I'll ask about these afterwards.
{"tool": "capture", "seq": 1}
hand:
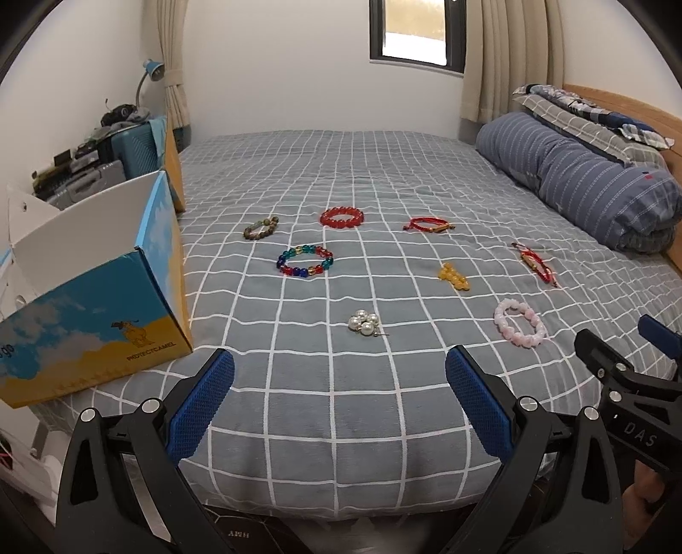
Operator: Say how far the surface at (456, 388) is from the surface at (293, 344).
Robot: 149 mm
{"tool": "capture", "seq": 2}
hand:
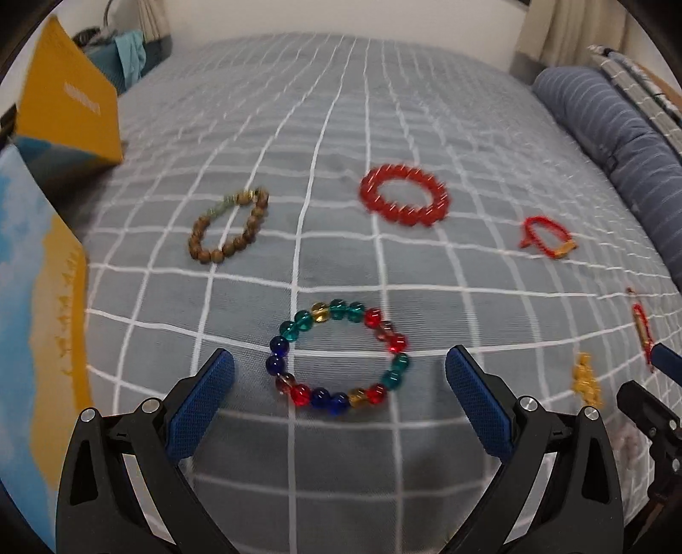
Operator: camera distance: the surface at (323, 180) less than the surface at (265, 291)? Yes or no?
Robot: no
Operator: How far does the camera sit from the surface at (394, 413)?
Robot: 110 mm
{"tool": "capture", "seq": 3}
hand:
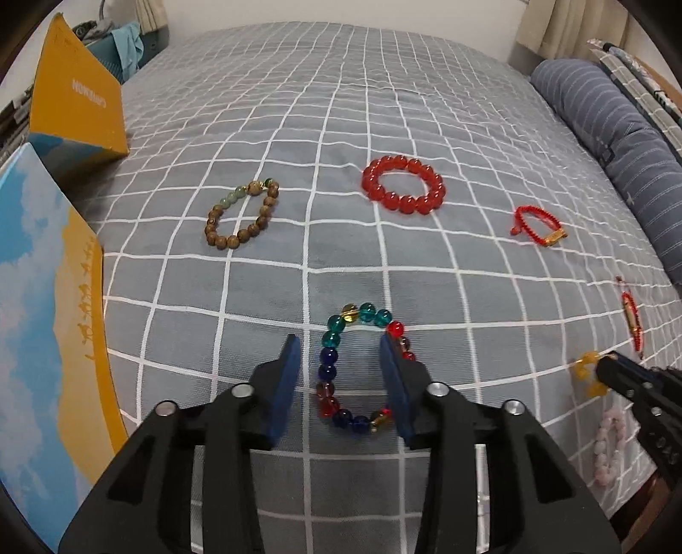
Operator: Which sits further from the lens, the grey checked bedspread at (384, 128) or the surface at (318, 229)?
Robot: the grey checked bedspread at (384, 128)
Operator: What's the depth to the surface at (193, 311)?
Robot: 136 mm
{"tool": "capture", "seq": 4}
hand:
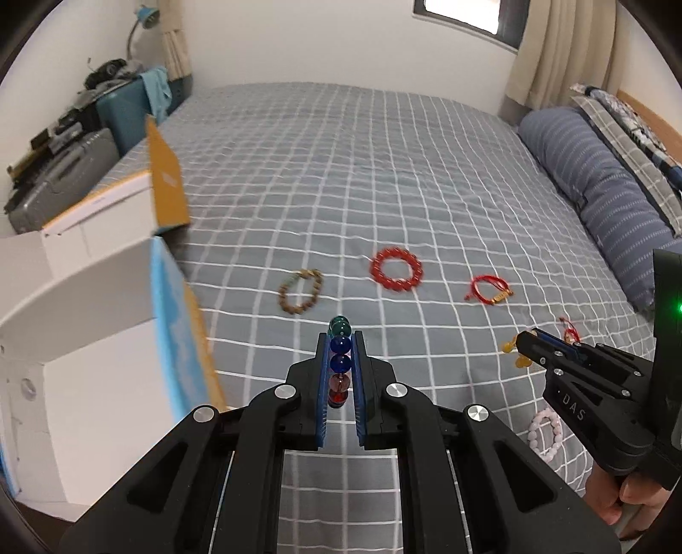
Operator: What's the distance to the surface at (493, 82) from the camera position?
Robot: 757 mm
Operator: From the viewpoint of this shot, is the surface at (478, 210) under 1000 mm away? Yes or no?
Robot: yes
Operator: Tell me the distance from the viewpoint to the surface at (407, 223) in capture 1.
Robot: 412 mm
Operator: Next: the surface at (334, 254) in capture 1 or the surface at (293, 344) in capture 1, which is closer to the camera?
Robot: the surface at (293, 344) in capture 1
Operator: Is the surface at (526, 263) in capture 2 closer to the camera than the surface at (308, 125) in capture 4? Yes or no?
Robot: yes
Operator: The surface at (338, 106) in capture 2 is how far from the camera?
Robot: 314 mm
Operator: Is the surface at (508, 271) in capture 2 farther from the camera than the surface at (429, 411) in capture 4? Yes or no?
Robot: yes
